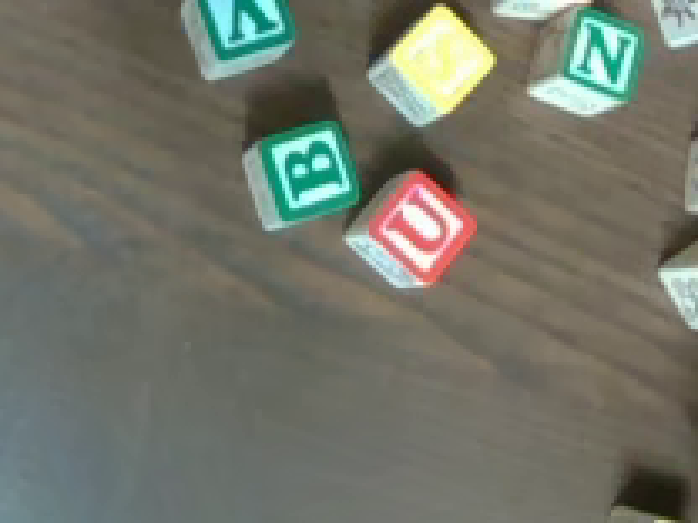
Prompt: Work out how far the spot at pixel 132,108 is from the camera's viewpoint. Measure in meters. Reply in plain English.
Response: Seen from the camera, the spot at pixel 132,108 lies at a depth of 0.388 m.

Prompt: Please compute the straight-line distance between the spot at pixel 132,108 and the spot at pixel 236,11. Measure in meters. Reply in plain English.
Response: The segment joining the spot at pixel 132,108 and the spot at pixel 236,11 has a length of 0.054 m.

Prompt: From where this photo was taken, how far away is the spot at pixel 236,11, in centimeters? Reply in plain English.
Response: Seen from the camera, the spot at pixel 236,11 lies at a depth of 37.0 cm.

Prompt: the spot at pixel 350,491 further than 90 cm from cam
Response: no

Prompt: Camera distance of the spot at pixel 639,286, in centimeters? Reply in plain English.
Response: The distance from the camera to the spot at pixel 639,286 is 43.9 cm.

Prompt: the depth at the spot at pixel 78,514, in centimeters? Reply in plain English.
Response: The range from the camera to the spot at pixel 78,514 is 37.6 cm.

